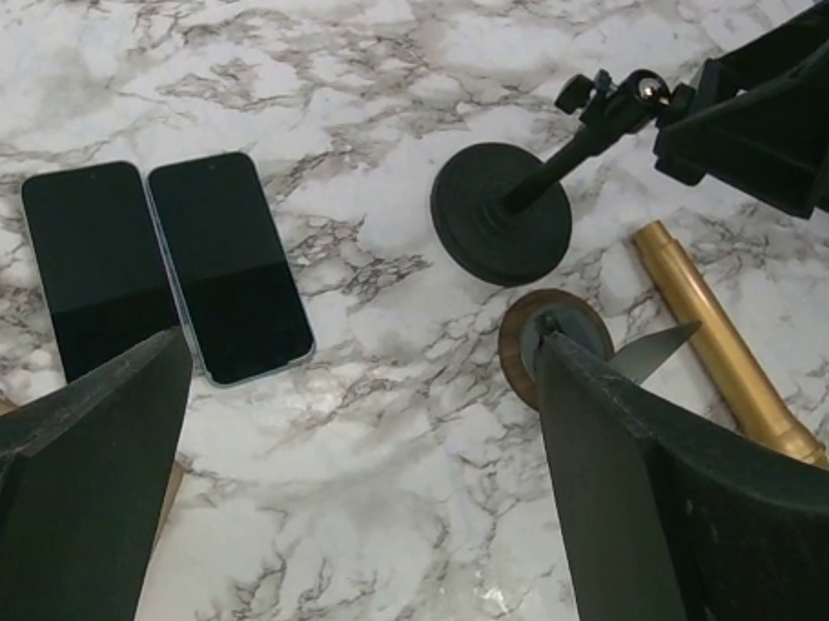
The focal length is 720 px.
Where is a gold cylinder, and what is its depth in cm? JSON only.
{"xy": [744, 385], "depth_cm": 52.7}
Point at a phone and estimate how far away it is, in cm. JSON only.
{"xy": [226, 254], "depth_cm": 45.0}
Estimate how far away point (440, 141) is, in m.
0.545
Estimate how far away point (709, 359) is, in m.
0.540
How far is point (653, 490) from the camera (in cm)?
8.4
